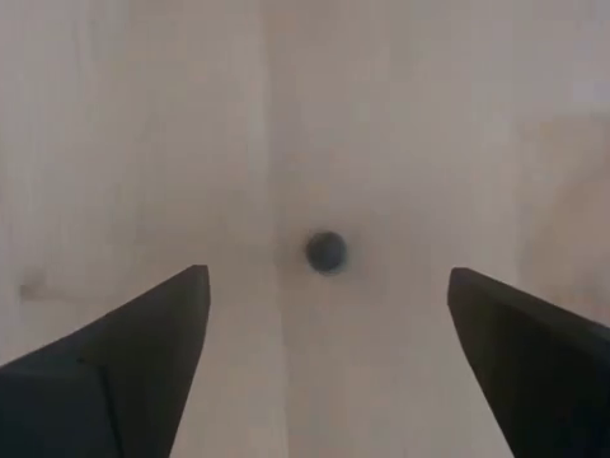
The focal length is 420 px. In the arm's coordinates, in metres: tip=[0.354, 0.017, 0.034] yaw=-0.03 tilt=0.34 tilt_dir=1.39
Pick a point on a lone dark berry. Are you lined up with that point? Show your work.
Lone dark berry: pixel (325, 249)
Spot straight below the gripper: (311, 276)
Gap right in the picture ≈ 0.005 m
Gap up in the picture ≈ 0.009 m
Picture right, in the arm's axes = (cos(yaw), sin(yaw)) = (cos(-0.03), sin(-0.03)) = (1.000, -0.030)
Picture up, in the arm's axes = (-sin(yaw), cos(yaw)) = (0.030, 1.000)
Move = gap right × picture right + gap up × picture up = 0.005 × (1.000, -0.030) + 0.009 × (0.030, 1.000) = (0.005, 0.009) m
Goal = tip + move = (0.354, 0.017) + (0.005, 0.009) = (0.359, 0.026) m
Distance to move = √(0.005² + 0.009²) = 0.010 m
Lined up (within 0.02 m)? 0.010 < 0.02, so yes
